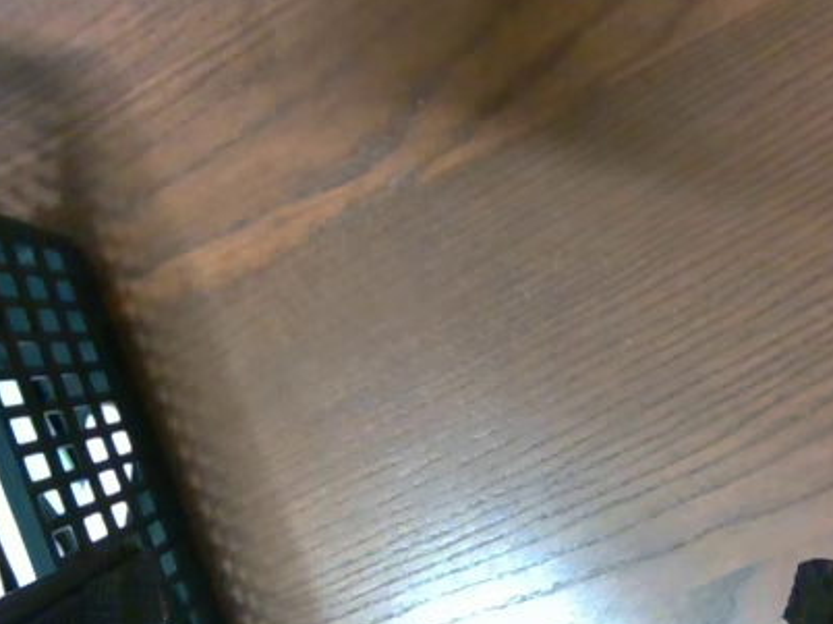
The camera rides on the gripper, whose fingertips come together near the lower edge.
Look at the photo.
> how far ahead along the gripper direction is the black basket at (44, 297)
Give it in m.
approx. 0.15 metres
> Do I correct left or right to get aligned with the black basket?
left
